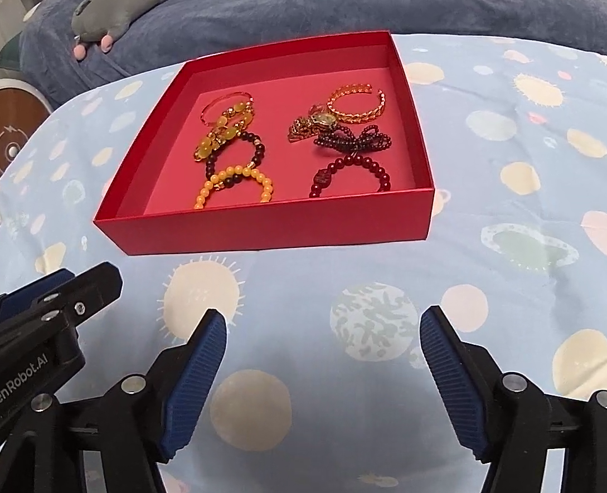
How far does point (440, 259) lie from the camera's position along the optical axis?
0.686 ft

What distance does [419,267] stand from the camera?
210 mm

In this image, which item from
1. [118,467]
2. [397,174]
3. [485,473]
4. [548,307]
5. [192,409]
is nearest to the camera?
[118,467]

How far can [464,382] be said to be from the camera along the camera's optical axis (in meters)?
0.073

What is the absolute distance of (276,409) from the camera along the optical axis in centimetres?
18.0

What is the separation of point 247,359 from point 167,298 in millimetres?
79

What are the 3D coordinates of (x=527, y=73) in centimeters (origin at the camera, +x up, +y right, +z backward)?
(20.1, 26.1, -30.5)

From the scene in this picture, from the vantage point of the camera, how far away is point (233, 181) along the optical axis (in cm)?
28.4

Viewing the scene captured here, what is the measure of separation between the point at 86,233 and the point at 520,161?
1.324 feet

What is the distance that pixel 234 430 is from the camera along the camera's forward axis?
0.581 feet

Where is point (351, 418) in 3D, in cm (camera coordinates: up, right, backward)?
(-9.3, 2.5, -16.9)

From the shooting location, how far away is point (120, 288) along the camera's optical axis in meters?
0.152

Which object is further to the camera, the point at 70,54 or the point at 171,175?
the point at 70,54

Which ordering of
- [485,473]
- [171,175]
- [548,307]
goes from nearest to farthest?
[485,473], [548,307], [171,175]

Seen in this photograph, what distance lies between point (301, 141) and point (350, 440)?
24.2 cm

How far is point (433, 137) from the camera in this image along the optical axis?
0.273 m

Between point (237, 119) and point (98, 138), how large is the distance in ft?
0.748

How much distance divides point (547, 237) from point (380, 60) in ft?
0.856

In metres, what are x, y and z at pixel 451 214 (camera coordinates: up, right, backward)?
(0.022, 0.104, -0.227)

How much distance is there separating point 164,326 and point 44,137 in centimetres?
52.0

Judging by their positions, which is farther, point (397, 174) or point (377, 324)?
point (397, 174)

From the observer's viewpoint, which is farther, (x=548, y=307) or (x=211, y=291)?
(x=211, y=291)

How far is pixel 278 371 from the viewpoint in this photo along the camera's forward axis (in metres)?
0.193
